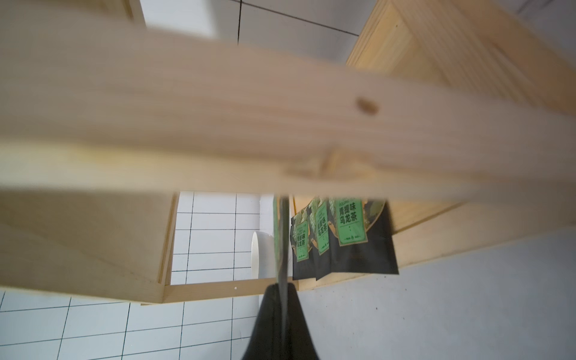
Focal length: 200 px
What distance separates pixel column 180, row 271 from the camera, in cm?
Approx. 74.1 cm
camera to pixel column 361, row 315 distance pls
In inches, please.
Approx. 7.9 in
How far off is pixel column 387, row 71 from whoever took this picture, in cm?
Approx. 15.8 cm
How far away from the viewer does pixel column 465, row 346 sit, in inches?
Approx. 4.5 in
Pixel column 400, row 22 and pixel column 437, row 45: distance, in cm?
Approx. 4.2 cm
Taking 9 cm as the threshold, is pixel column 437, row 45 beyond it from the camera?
Yes
